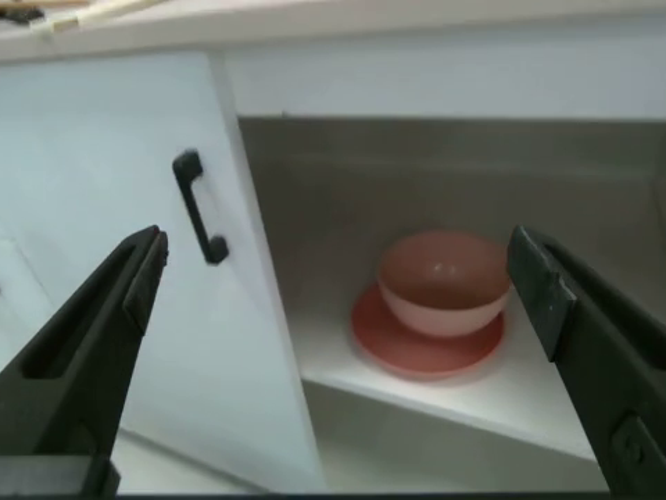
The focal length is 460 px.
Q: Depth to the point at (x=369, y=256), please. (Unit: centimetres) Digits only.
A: 64.5
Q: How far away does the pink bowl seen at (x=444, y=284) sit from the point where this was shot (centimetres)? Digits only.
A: 56.2
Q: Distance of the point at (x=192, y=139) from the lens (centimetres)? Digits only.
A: 33.8
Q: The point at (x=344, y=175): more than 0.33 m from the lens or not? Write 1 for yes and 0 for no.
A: 1
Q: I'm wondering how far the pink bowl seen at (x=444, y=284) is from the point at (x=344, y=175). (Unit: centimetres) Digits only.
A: 33.2
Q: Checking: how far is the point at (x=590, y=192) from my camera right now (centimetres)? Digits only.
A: 70.4
